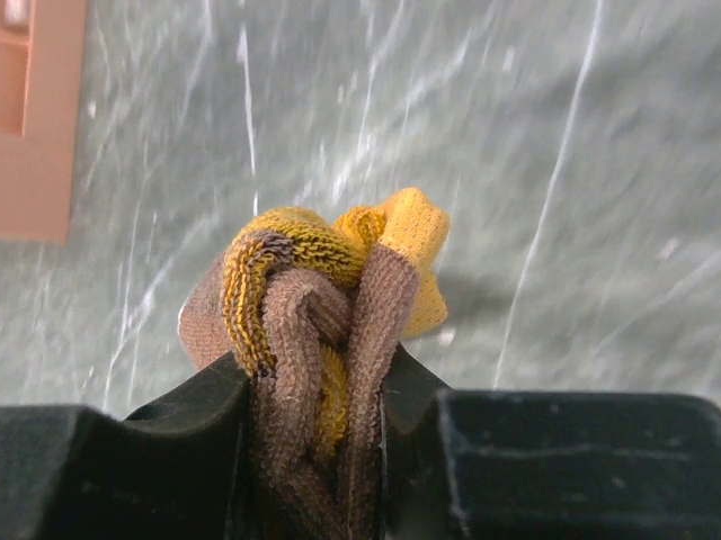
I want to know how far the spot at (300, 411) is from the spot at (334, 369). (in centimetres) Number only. 1.1
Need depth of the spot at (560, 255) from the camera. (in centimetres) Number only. 21.1
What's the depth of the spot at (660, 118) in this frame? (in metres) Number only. 0.194
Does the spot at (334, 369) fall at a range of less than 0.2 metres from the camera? Yes.
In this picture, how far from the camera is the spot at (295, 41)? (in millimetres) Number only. 294
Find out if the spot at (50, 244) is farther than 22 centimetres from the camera Yes.
